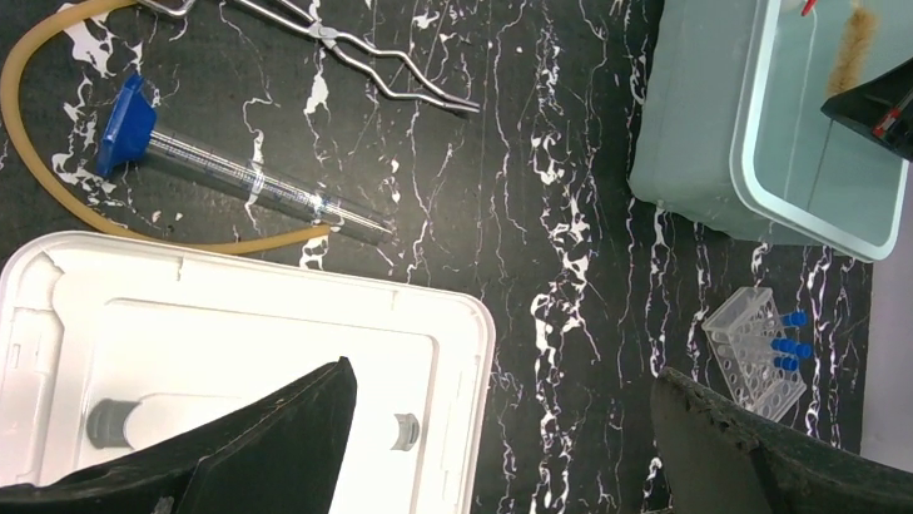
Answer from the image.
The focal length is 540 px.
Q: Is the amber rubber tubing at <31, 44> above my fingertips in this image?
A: yes
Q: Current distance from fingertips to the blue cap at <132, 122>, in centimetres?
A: 25.7
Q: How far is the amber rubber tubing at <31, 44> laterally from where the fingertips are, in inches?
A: 10.0 left
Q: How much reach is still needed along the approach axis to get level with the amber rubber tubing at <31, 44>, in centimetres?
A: 21.0
